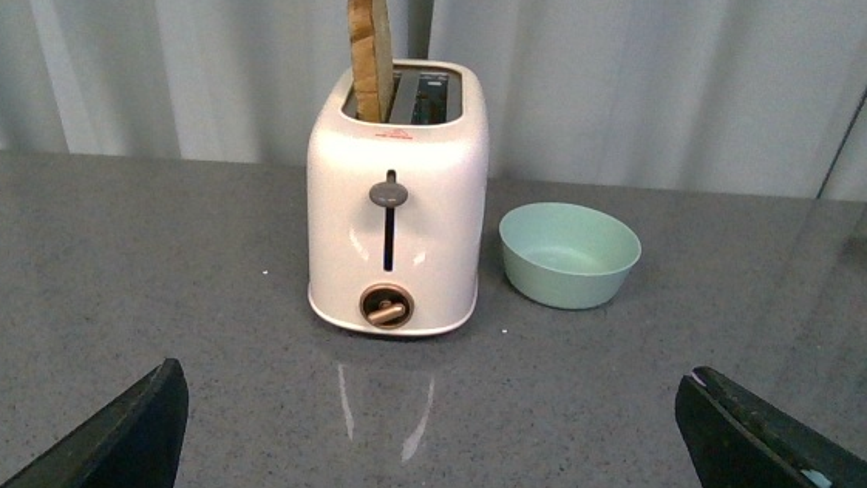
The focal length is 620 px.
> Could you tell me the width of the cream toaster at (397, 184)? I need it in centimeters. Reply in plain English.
The estimated width of the cream toaster at (397, 184) is 12.1 cm.
